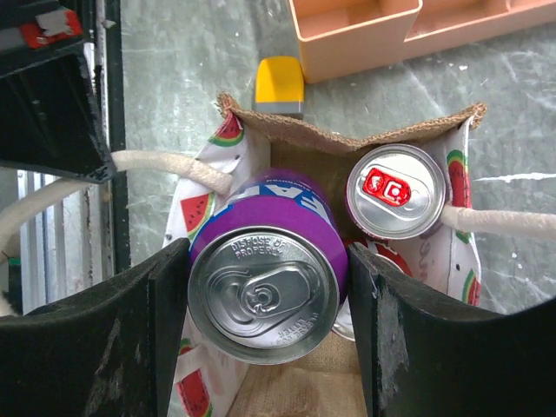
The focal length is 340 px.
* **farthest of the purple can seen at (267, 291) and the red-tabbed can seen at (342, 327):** The red-tabbed can.
